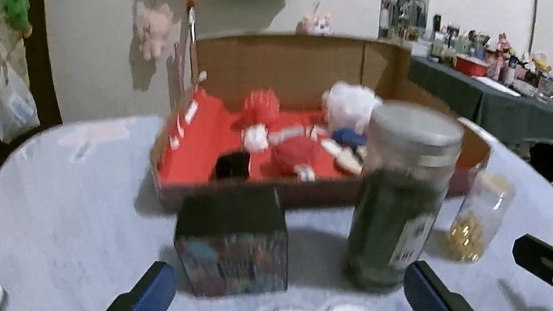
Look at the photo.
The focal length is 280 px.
For the dark printed box located at (234, 245), the width is 2.6 inches.
Of the silver lid and the white pouf, the one sitting further away is the white pouf.
In the comparison between the black pompom and the cardboard box located at (297, 60), the closer to the camera is the black pompom.
Between the red knitted ball and the dark printed box located at (234, 245), the greater distance from the camera belongs to the red knitted ball.
